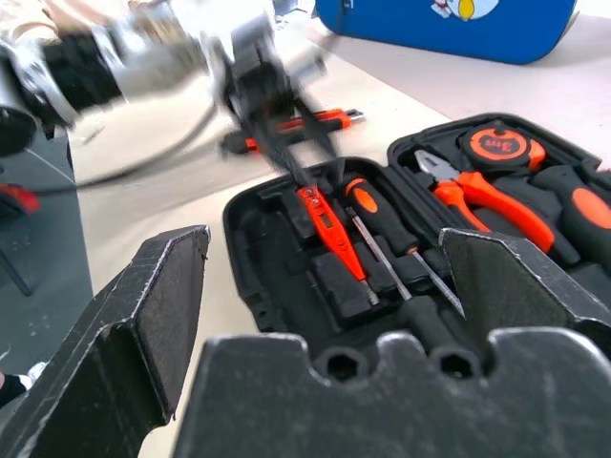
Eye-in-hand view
**Question:** Say which is nearer to the lens: the point at (113, 24) or the point at (139, 386).
**Answer:** The point at (139, 386).

**Question:** what depth is the point at (570, 292) at
In cm, please. Round it.
**Answer:** Approximately 6 cm.

**Question:** Give me the depth of the point at (420, 296). In cm, please. Round it.
**Answer:** Approximately 23 cm.

**Question:** Need to know how much deeper the point at (505, 137) is than the point at (170, 354). In cm, please. Round it.
**Answer:** Approximately 26 cm.

**Question:** How far off is the point at (491, 225) from the point at (420, 296) (cm)? Round it.
**Answer:** Approximately 9 cm.

**Question:** depth from camera for the point at (491, 225)
In cm, please. Round it.
**Answer:** Approximately 27 cm.

**Question:** The point at (113, 24) and the point at (170, 354): distance (cm)? Round it.
**Answer:** Approximately 31 cm.

